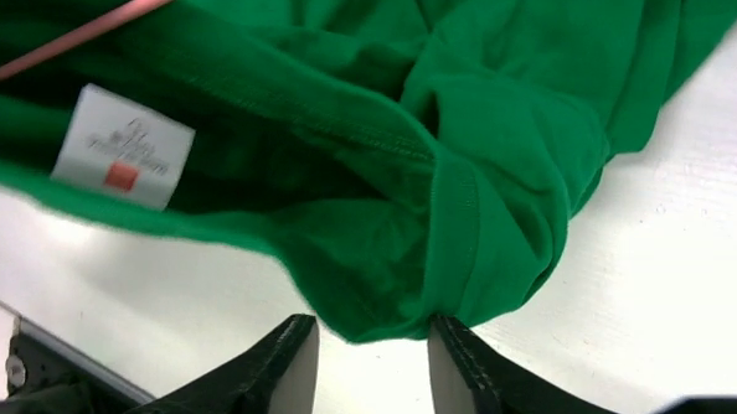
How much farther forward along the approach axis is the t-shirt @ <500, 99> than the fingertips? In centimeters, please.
Around 8.8 centimeters

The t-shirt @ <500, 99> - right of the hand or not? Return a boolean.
True

